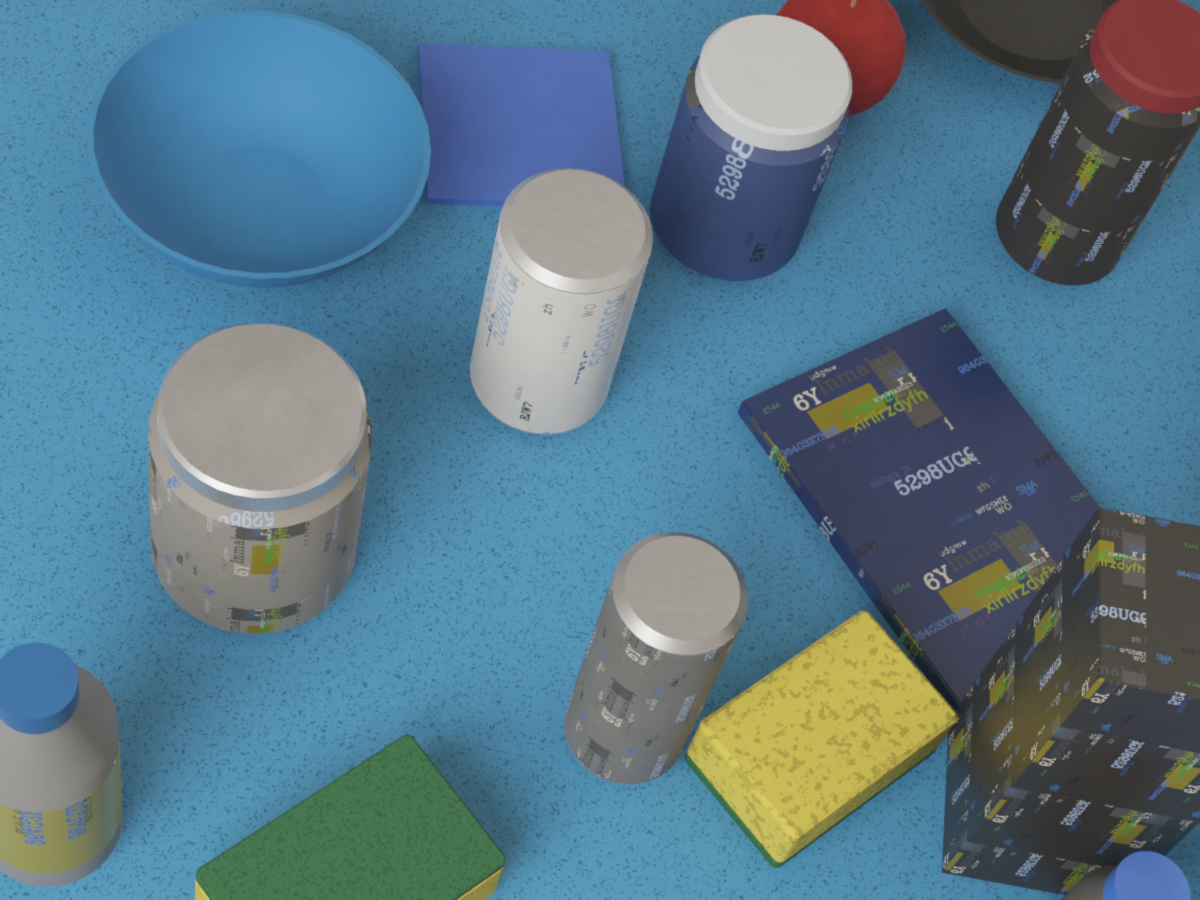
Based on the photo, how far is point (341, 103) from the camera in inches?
43.14

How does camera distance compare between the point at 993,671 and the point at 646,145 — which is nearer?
the point at 993,671

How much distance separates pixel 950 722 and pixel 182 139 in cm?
45.9

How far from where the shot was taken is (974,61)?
120.9 cm

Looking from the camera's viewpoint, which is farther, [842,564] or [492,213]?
[492,213]

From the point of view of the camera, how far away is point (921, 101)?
118.8 cm

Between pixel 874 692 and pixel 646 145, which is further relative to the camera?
pixel 646 145

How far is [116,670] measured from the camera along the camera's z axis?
947 mm

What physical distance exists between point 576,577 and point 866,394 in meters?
0.173

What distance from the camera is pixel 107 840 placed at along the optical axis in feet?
2.917

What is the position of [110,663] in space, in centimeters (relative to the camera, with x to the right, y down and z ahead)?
(-20.7, 9.0, 94.9)

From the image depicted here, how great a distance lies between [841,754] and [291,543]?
0.245 meters

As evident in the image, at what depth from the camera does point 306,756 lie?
0.941m

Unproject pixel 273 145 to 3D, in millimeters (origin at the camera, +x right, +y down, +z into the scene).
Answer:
(-160, -149, 1099)

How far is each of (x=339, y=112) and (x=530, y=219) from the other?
0.187m

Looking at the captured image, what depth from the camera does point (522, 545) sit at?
3.314ft

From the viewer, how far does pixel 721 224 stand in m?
1.063
